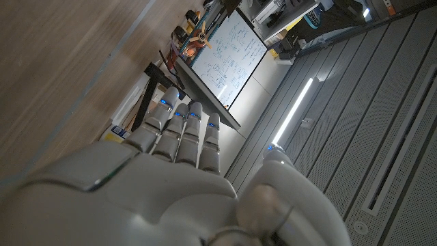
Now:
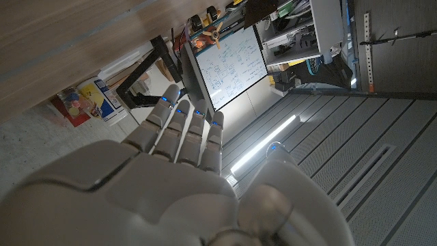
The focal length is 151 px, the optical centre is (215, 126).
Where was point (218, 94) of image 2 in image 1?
[226, 91]
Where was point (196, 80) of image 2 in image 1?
[199, 88]
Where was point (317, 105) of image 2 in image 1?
[332, 57]
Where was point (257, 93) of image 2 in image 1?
[264, 73]
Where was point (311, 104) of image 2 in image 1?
[325, 58]
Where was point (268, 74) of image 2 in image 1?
[268, 49]
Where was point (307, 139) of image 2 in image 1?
[334, 96]
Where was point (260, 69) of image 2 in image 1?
[258, 48]
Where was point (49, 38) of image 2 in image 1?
[49, 117]
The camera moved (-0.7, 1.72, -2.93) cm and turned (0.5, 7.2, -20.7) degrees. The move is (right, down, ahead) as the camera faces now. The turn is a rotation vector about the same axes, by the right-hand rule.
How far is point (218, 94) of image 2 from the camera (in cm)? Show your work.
Same point in image 1: (226, 91)
Lens distortion: small
Without the rotation = (226, 91) rotated by (-0.5, -7.2, 20.7) degrees = (219, 95)
Shift in x = 219 - 218 = 1 px, too small to triangulate
Depth by eye ≈ 237.6 cm
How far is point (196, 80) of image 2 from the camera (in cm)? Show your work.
Same point in image 1: (199, 88)
Lens distortion: small
Without the rotation = (199, 88) rotated by (-0.5, -7.2, 20.7) degrees = (195, 82)
Shift in y = 82 - 80 = 2 px, too small to triangulate
Depth by eye ≈ 63.4 cm
